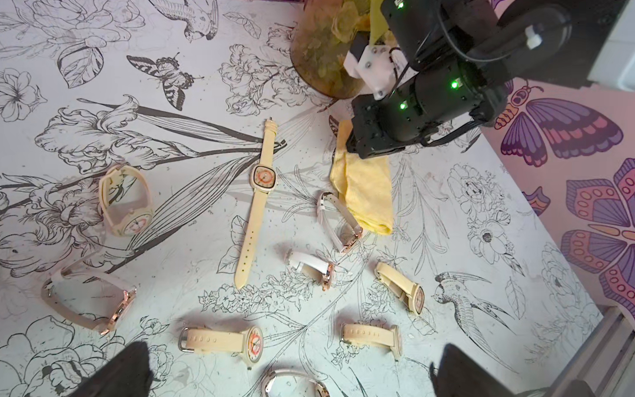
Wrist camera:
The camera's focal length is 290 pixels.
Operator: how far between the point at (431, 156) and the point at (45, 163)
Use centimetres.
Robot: 55.1
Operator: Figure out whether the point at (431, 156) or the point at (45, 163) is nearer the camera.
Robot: point at (45, 163)
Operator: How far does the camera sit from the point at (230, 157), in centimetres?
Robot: 36.5
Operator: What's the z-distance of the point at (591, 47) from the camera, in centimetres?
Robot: 23.3
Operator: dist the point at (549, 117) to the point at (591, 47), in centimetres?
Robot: 44.3
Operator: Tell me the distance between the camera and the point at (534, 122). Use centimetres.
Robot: 61.9
